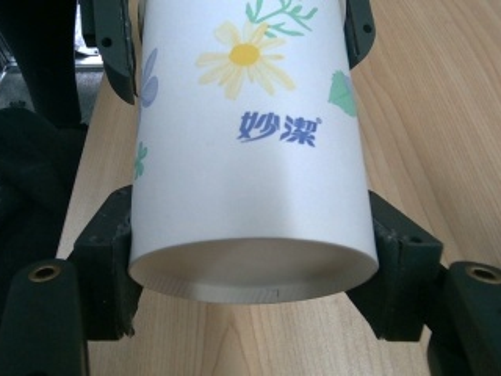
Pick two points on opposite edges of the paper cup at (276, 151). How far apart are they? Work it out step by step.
True span ≈ 5.0 cm
Endpoints: (136, 151), (362, 151)
Apparent span = 362 − 136 = 226 px
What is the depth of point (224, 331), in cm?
17.1
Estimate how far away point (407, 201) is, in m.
0.209
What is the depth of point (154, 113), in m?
0.076
